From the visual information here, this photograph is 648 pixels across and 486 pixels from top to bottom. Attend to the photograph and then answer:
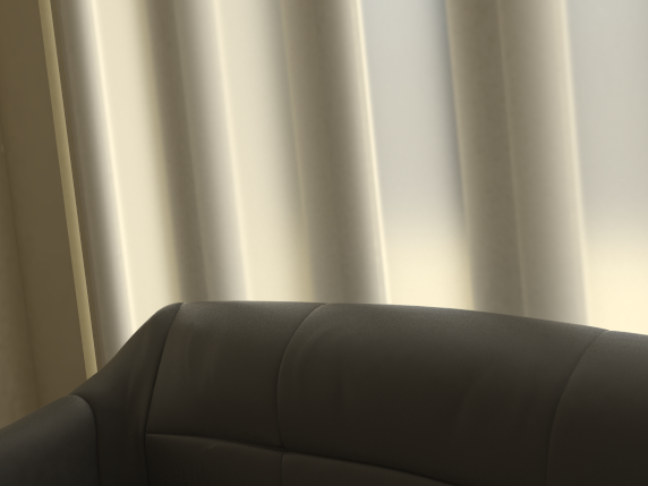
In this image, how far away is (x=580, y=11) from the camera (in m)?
2.13

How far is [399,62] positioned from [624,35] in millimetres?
579

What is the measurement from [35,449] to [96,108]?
1194 millimetres

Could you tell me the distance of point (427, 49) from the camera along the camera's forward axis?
2396mm

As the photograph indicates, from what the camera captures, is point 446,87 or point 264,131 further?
point 264,131

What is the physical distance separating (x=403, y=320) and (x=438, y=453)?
0.33 metres

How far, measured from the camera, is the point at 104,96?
3.24 m

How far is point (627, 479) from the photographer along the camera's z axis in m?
1.81

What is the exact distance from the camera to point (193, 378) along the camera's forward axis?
257 cm

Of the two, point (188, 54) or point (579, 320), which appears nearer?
point (579, 320)

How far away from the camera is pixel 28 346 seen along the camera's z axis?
3.85 meters

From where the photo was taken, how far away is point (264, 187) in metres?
2.84

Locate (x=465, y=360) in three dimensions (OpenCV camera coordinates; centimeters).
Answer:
(29, 24, 208)

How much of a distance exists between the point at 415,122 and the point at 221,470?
0.97 m

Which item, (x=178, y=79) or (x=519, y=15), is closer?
(x=519, y=15)

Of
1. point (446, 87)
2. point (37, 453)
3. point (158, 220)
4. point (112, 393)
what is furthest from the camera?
point (158, 220)

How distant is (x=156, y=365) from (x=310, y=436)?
2.07 feet

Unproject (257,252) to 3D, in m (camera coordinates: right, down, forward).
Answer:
(-0.19, 0.03, 2.91)

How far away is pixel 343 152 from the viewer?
263 centimetres

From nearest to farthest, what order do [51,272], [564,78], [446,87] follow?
[564,78], [446,87], [51,272]

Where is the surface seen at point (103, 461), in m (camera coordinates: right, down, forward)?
(-0.59, 0.58, 2.72)

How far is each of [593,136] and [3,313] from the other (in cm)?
244

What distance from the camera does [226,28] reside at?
2823 mm
